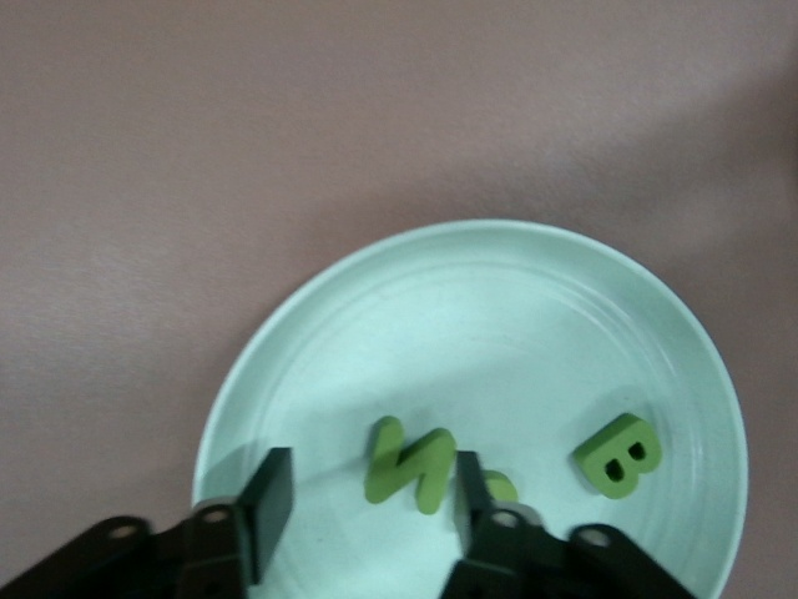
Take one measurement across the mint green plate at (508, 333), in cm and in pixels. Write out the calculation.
Real span ≈ 18.7 cm
Opposite edges: (212, 410), (738, 408)
Span in the image = √((738 - 212)² + (410 - 408)²) = 526 px
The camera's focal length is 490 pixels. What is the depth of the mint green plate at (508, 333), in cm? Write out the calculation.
Depth = focal length · real span / span in the image = 490 · 18.7 / 526 = 17.4 cm
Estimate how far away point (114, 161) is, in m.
0.170
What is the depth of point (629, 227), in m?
0.192
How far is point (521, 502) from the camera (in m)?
0.192
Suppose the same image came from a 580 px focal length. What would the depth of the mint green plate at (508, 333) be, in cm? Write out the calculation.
Depth = focal length · real span / span in the image = 580 · 18.7 / 526 = 20.6 cm
